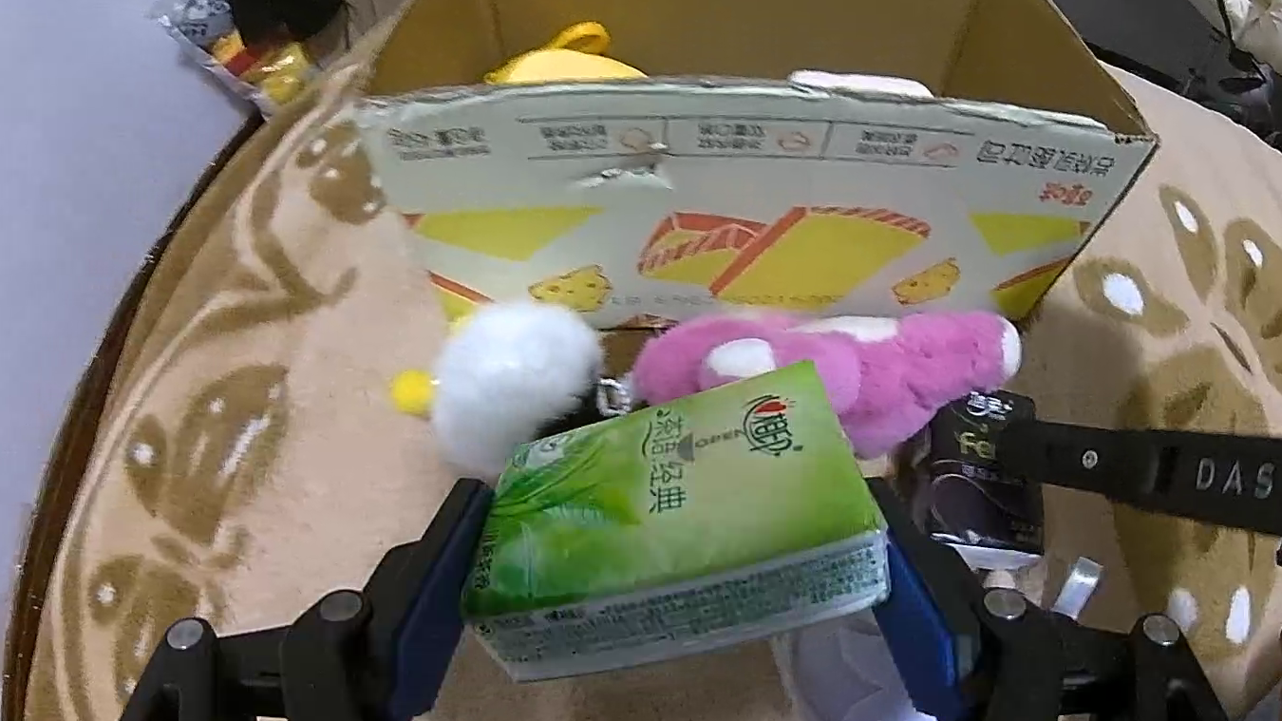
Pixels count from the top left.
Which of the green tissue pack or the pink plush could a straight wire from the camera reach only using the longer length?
The pink plush.

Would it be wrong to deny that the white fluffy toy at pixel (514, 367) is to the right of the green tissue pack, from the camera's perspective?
No.

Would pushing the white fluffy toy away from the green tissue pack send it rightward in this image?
No.

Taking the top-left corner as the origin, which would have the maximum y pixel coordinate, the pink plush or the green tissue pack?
The green tissue pack.

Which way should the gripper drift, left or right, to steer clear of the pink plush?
Left.

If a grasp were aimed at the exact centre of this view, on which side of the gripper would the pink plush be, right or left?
Right.

